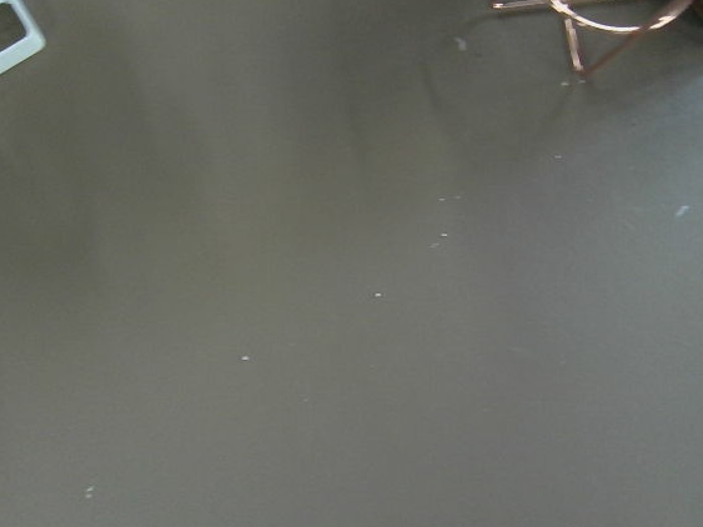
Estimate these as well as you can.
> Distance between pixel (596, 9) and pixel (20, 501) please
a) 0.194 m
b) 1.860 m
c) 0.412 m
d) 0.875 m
c
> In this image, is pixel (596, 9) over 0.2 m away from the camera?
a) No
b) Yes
b
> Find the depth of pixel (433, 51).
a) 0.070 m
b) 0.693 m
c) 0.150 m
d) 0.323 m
d
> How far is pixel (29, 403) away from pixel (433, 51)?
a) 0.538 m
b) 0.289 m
b
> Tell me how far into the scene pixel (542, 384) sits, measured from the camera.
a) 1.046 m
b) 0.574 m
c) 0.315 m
c
